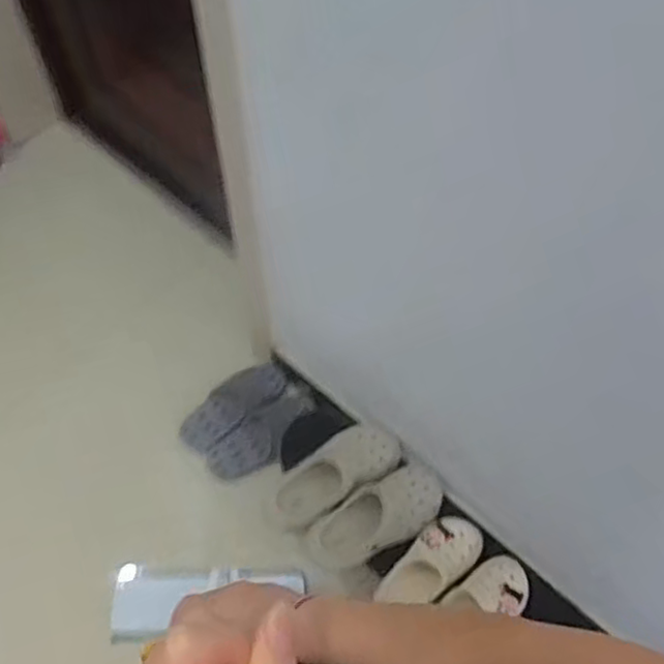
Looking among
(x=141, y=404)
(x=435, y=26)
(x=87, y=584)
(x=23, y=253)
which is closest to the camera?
(x=435, y=26)

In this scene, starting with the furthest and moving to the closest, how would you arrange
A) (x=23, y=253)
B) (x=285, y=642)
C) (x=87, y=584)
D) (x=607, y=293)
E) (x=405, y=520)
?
(x=23, y=253)
(x=87, y=584)
(x=405, y=520)
(x=607, y=293)
(x=285, y=642)

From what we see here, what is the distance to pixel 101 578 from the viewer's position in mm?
1395

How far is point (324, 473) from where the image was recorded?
1.210m

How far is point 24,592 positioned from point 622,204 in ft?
4.381

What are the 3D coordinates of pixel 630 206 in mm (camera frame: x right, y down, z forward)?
(251, -106, 583)

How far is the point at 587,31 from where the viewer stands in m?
0.600

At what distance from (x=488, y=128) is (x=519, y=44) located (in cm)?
8.5

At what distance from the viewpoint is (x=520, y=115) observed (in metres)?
0.682

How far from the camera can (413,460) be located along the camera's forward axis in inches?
51.51

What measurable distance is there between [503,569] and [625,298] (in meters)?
0.730

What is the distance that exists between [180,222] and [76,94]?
16.62 inches

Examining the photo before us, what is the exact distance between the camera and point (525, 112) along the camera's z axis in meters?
0.675

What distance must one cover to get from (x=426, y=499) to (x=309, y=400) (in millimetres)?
350

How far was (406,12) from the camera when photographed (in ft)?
2.451

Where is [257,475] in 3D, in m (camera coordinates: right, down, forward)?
(-0.155, 0.296, 1.431)

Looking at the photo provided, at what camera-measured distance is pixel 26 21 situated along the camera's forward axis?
1599 millimetres

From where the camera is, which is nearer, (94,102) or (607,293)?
(607,293)

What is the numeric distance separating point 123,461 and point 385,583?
2.109 feet

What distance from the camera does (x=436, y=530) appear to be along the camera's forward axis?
4.020ft

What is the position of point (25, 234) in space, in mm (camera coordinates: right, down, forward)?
(-767, -244, 1734)

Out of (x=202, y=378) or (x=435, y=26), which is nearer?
(x=435, y=26)

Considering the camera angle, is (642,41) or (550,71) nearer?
(642,41)
